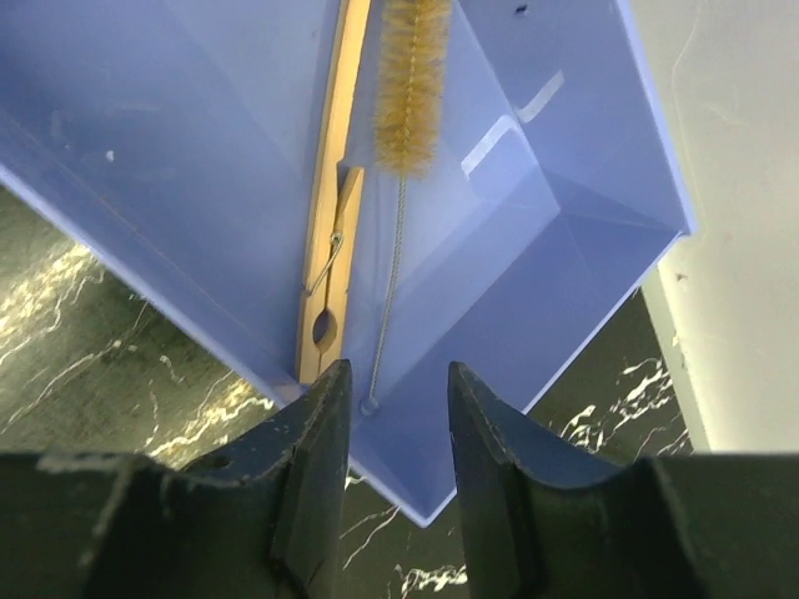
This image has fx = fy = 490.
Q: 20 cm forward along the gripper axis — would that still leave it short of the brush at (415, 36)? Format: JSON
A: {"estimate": false}
